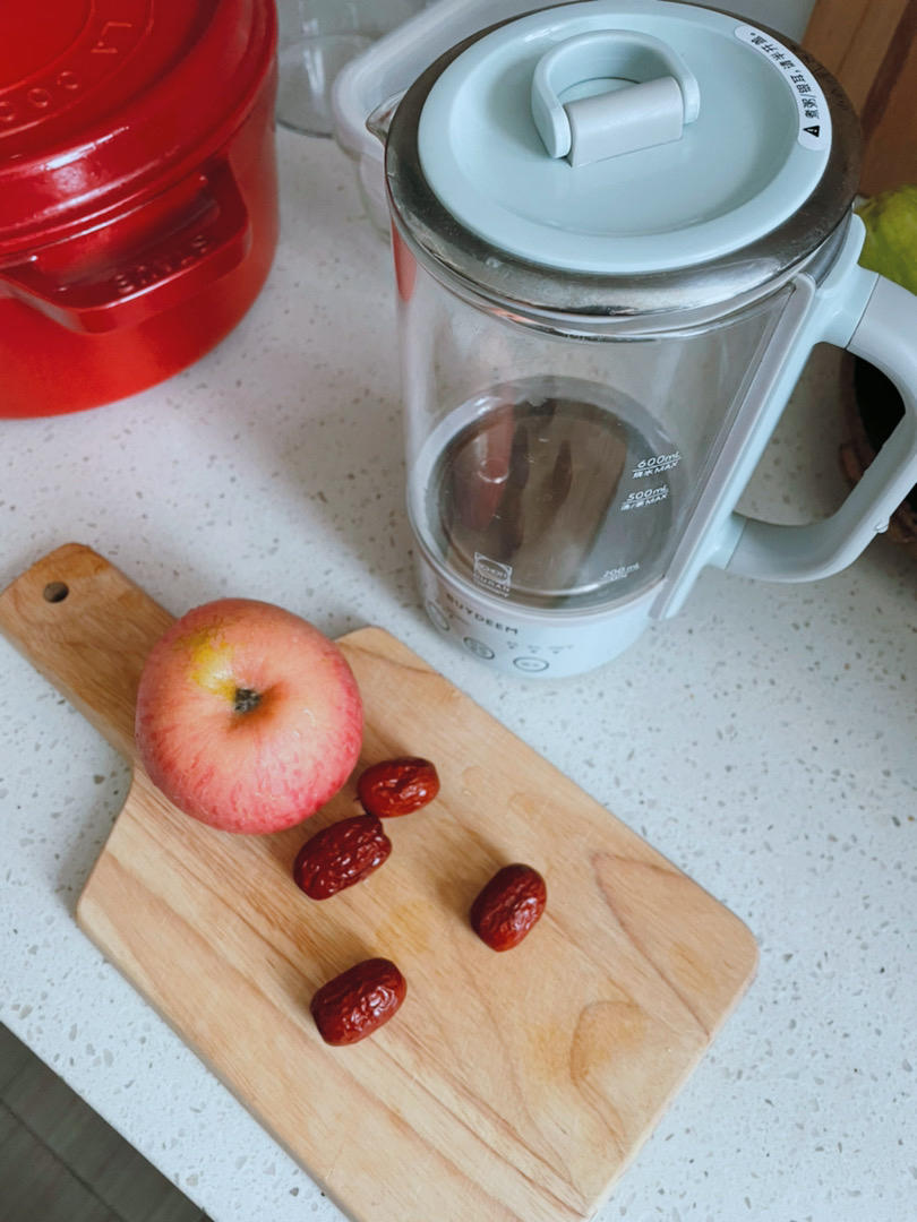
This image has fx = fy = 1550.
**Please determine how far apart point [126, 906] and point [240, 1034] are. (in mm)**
57 millimeters

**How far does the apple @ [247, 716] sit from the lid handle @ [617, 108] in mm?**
221 millimeters

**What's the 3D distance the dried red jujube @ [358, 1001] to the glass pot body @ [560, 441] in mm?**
196 millimeters

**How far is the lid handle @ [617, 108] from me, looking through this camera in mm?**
401 millimeters

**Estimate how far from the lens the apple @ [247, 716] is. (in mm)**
501 millimeters

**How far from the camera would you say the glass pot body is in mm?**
528 millimeters

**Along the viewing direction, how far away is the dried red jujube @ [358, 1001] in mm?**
483 millimeters

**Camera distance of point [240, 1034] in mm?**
492 millimeters

